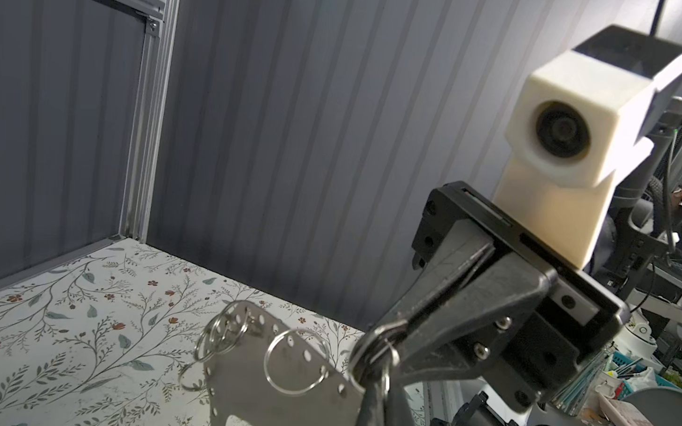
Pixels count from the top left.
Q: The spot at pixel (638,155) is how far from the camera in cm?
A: 10.3 cm.
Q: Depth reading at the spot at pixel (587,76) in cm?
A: 8.8 cm.
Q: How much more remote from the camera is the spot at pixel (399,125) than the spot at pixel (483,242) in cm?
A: 50.8 cm.
